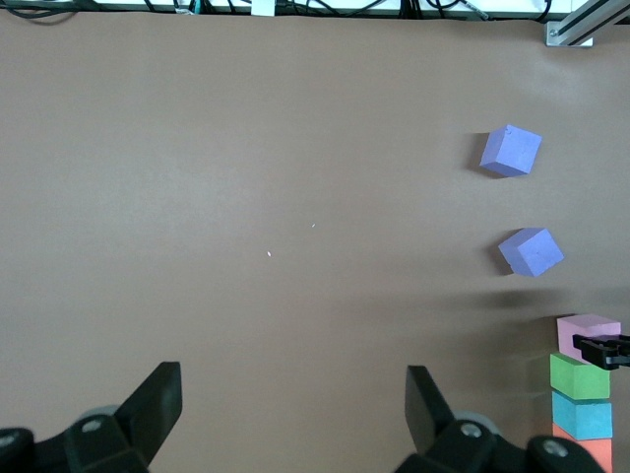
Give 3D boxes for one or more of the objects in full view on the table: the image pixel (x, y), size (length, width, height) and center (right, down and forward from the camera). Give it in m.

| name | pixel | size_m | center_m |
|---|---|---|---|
| purple cube | [510, 151] | [0.071, 0.069, 0.064] | [0.315, -0.136, 0.629] |
| purple cube | [531, 252] | [0.070, 0.070, 0.063] | [0.353, 0.024, 0.635] |

